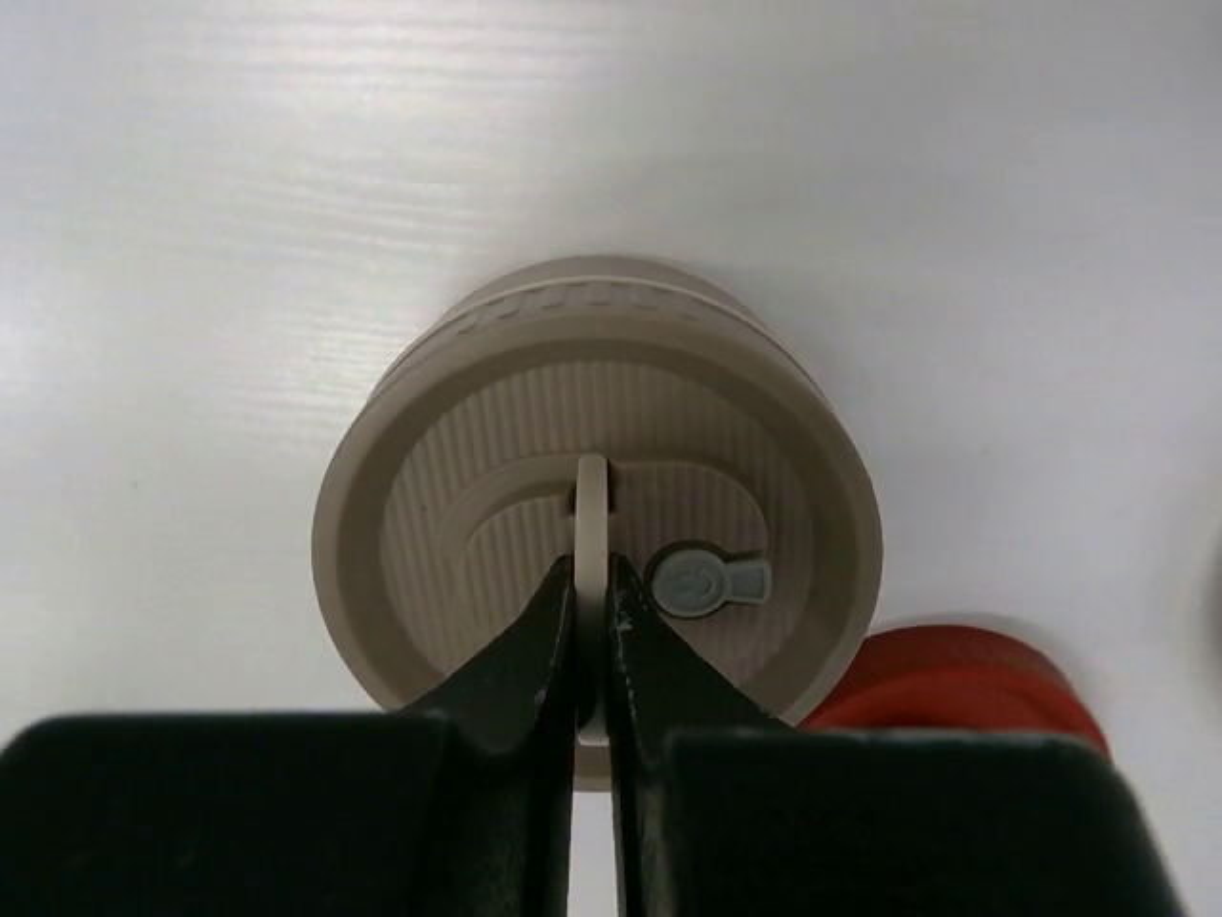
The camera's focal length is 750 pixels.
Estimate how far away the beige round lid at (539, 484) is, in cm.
14.2
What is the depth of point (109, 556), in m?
0.221
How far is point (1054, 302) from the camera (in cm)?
18.8
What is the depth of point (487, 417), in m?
0.138
